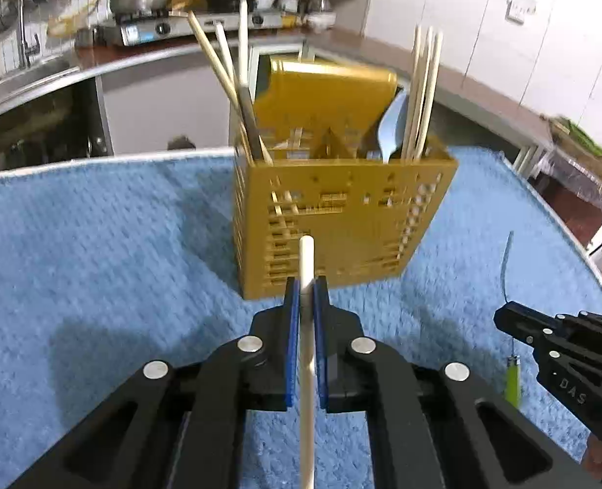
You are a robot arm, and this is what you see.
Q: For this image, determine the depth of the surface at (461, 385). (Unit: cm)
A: about 6.2 cm
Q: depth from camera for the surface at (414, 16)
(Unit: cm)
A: about 119.3 cm
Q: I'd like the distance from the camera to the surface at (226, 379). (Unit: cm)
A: about 6.7 cm
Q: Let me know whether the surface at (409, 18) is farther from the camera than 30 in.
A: yep
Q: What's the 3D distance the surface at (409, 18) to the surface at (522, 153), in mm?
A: about 1026 mm
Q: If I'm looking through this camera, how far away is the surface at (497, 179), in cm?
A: about 46.5 cm
